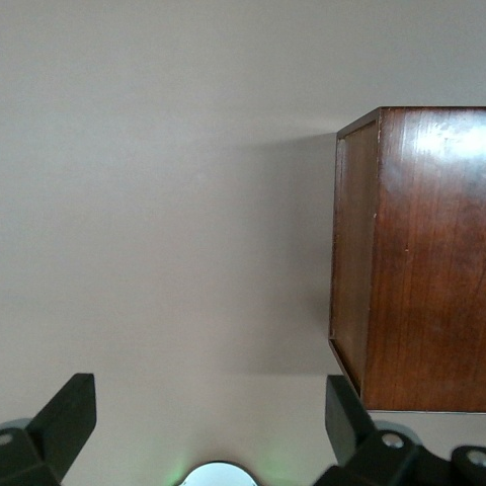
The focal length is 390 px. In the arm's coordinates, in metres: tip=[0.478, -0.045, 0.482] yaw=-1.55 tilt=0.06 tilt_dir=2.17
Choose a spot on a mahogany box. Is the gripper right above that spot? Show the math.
Mahogany box: at (441, 326)
Going straight down, the gripper lands at: (243, 249)
Gap right in the image ≈ 0.229 m
Gap up in the image ≈ -0.065 m
Image right, in the arm's axes = (cos(yaw), sin(yaw)) = (cos(-1.55), sin(-1.55)) = (0.021, -1.000)
Image up, in the arm's axes = (-sin(yaw), cos(yaw)) = (1.000, 0.021)
Move = gap right × image right + gap up × image up = 0.229 × (0.021, -1.000) + (-0.065) × (1.000, 0.021) = (-0.060, -0.230) m
Goal = tip + move = (0.478, -0.045) + (-0.060, -0.230) = (0.418, -0.275) m
Length of the move = √((-0.060)² + (-0.230)²) = 0.238 m
Lined up (within 0.02 m)? 0.238 ≥ 0.02, so no
